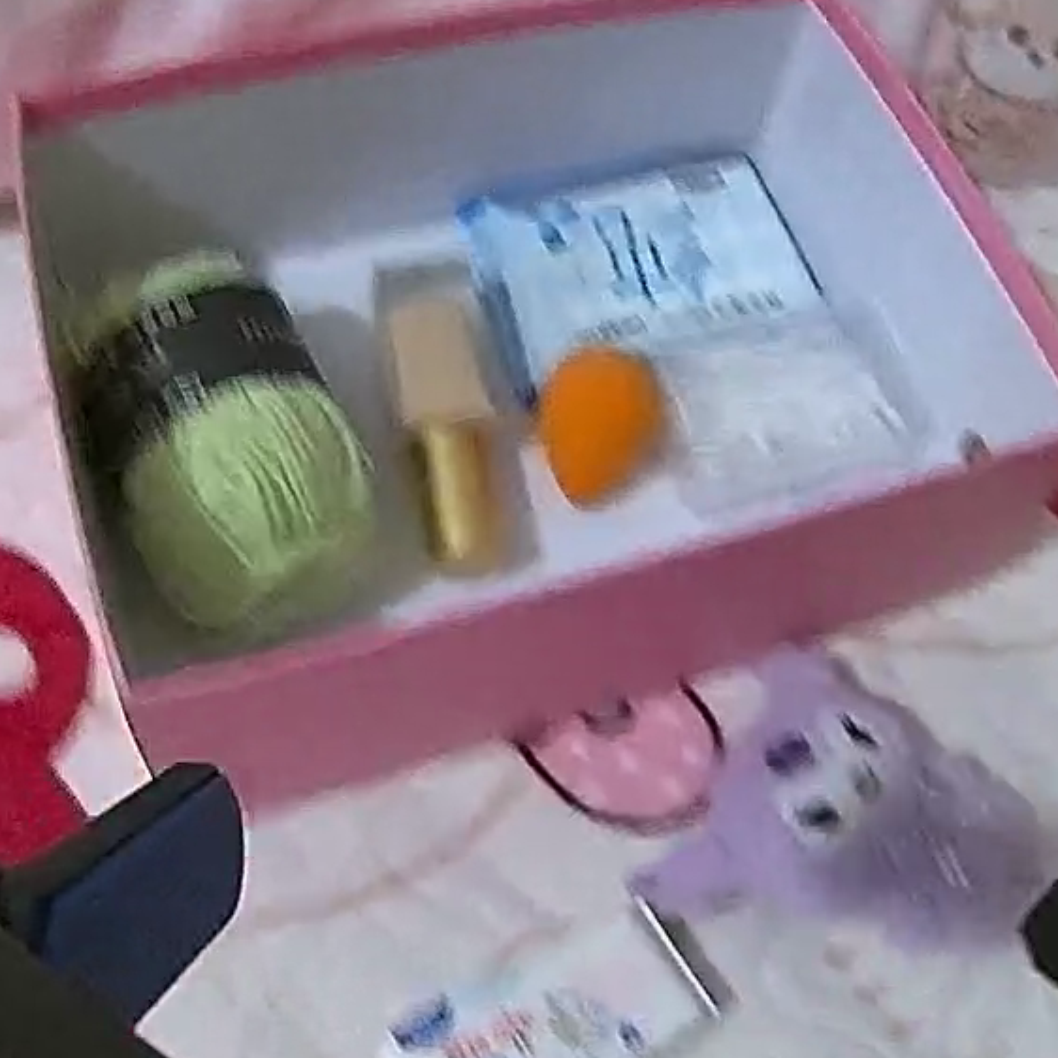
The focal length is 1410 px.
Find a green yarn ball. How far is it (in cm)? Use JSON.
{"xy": [224, 441], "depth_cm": 38.6}
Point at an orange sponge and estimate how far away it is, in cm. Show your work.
Pixel: (601, 422)
Opposite edges: (600, 347), (600, 501)
Size in pixels = 501 − 347 = 154 px
True size ≈ 5.2 cm
Distance from the camera = focal length × true size ÷ size in pixels = 1410 × 5.2 ÷ 154 = 47.6 cm
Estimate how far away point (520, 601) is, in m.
0.339
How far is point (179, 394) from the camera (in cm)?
39.2
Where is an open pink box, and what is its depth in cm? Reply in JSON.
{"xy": [460, 695], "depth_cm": 38.1}
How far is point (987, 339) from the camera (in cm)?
45.5
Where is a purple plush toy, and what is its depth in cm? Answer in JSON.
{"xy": [865, 799], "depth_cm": 40.3}
